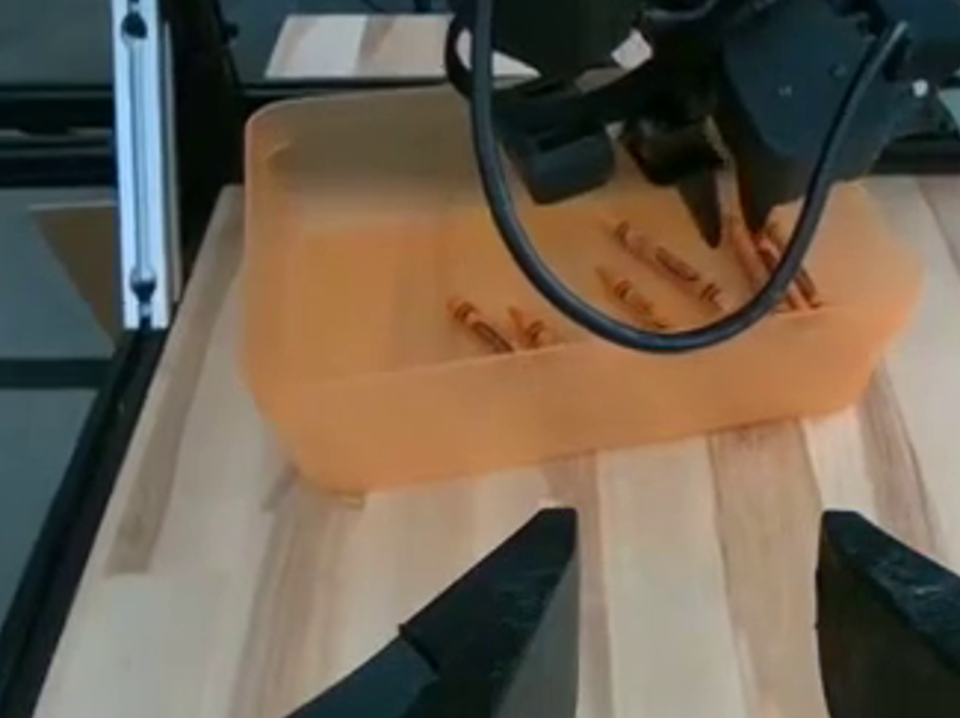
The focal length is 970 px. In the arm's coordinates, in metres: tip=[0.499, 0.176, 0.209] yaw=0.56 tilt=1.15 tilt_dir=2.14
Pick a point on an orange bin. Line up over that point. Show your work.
Orange bin: at (577, 424)
Going straight down, the gripper lands: below the image
Gap right in the image ≈ -0.033 m
Gap up in the image ≈ 0.193 m
Image right, in the arm's axes = (cos(yaw), sin(yaw)) = (cos(0.56), sin(0.56)) = (0.847, 0.531)
Image up, in the arm's axes = (-sin(yaw), cos(yaw)) = (-0.531, 0.847)
Move = gap right × image right + gap up × image up = -0.033 × (0.847, 0.531) + 0.193 × (-0.531, 0.847) = (-0.130, 0.146) m
Target = tip + move = (0.499, 0.176) + (-0.130, 0.146) = (0.369, 0.322) m
Distance to move = √((-0.130)² + 0.146²) = 0.195 m
Already lined up (within 0.02 m)? 0.195 ≥ 0.02, so no
